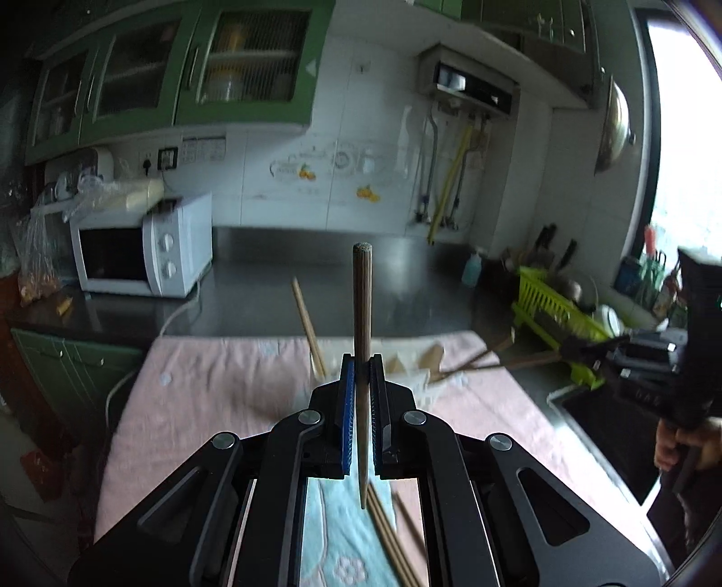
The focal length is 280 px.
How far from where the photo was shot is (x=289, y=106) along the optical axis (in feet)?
1.82

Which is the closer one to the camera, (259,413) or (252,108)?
(259,413)

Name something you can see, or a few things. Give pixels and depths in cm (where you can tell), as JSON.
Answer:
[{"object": "holder", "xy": [420, 375], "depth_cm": 34.4}, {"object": "brown chopstick", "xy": [362, 307]}]

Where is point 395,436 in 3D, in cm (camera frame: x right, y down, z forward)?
(0.9, 4.3, 7.5)

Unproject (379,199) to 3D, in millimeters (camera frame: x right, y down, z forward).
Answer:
(61, -363, 1059)

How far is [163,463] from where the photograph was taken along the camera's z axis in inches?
10.22

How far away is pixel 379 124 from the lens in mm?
913

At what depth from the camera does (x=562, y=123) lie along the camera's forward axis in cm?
82.1

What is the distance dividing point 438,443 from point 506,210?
1.19 metres

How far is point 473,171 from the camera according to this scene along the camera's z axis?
107.0 cm

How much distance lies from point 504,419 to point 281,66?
983mm

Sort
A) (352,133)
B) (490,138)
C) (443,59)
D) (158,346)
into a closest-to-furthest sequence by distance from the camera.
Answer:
1. (158,346)
2. (443,59)
3. (352,133)
4. (490,138)

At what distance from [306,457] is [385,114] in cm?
110.0

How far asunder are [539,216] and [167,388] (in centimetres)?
141.5

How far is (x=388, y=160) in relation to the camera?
99.0 cm

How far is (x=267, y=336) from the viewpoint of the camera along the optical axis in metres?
0.60

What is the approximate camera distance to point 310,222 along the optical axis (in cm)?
103.2

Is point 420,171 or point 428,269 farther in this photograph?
point 428,269
